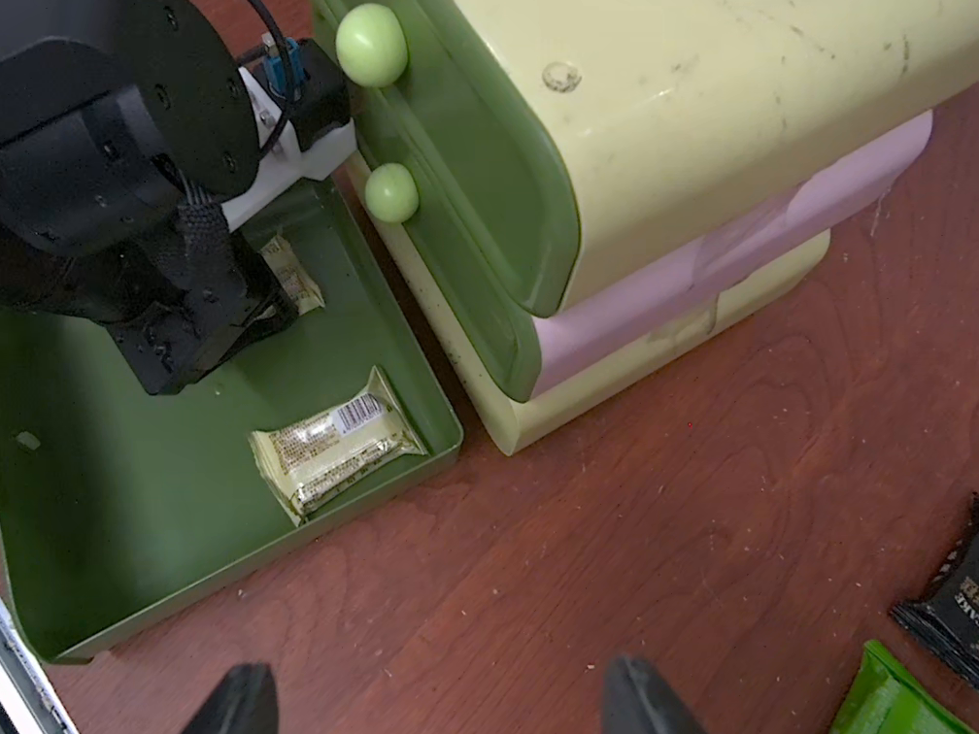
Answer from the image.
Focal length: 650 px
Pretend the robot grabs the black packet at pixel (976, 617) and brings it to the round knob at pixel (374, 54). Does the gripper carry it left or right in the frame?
Left

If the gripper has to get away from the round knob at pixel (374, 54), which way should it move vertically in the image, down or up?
Down

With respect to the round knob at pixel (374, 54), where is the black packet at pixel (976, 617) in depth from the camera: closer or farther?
Farther

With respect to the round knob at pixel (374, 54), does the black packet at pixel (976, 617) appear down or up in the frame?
Down

